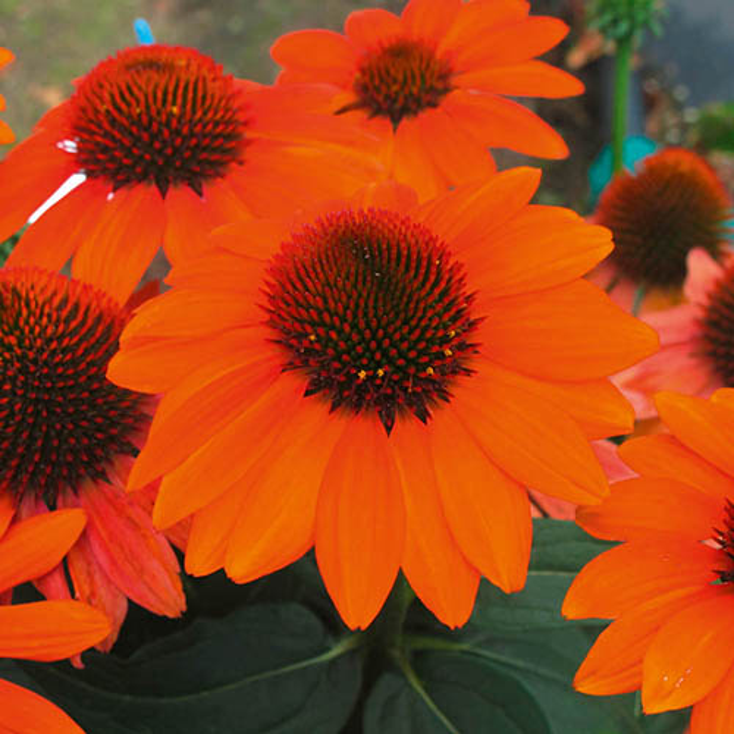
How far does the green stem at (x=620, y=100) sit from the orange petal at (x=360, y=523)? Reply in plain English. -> Best guess: 21.1 cm.
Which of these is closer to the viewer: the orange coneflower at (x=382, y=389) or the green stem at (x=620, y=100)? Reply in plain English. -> The orange coneflower is closest.
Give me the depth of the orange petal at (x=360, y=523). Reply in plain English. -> About 19.9 cm from the camera.
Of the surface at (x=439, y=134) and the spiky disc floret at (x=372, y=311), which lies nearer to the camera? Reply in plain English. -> Closer: the spiky disc floret at (x=372, y=311)
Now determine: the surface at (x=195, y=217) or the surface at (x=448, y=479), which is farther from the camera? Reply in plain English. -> the surface at (x=195, y=217)
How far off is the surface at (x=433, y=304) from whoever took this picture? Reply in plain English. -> About 21.4 cm.
